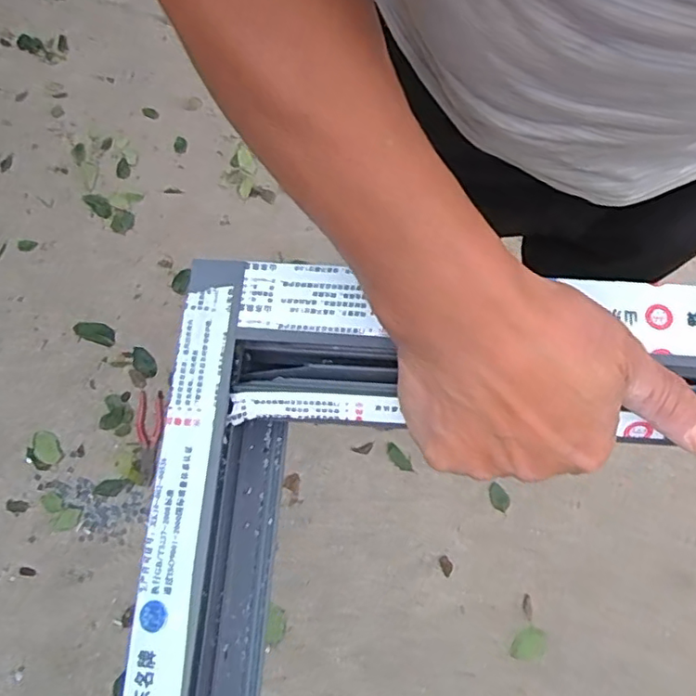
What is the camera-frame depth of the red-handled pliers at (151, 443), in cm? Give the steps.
Edges: (157, 392), (149, 483)
Real span across the line of sight ≈ 19.1 cm
Span in the image = √((157 − 149)² + (483 − 392)²) = 91 px
Focal length ≈ 580 px
Distance = focal length × real span ÷ span in the image = 580 × 19.1 ÷ 91 = 121.7 cm
